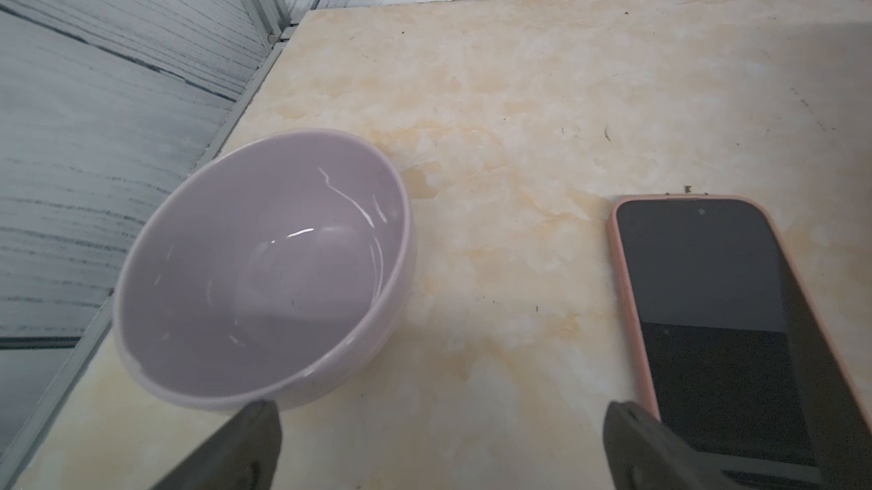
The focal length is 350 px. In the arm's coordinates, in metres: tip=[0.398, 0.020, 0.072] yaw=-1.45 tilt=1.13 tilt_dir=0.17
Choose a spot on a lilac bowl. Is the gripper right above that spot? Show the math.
Lilac bowl: at (262, 265)
Going straight down, the gripper lands at: (443, 439)
Gap right in the picture ≈ -0.095 m
Gap up in the picture ≈ 0.075 m
Picture right, in the arm's axes = (cos(yaw), sin(yaw)) = (cos(-1.45), sin(-1.45)) = (0.121, -0.993)
Picture up, in the arm's axes = (-sin(yaw), cos(yaw)) = (0.993, 0.121)
Move = gap right × picture right + gap up × picture up = -0.095 × (0.121, -0.993) + 0.075 × (0.993, 0.121) = (0.063, 0.103) m
Goal = tip + move = (0.398, 0.020) + (0.063, 0.103) = (0.461, 0.123) m
Distance to move = √(0.063² + 0.103²) = 0.121 m
Lined up (within 0.02 m)? 0.121 ≥ 0.02, so no
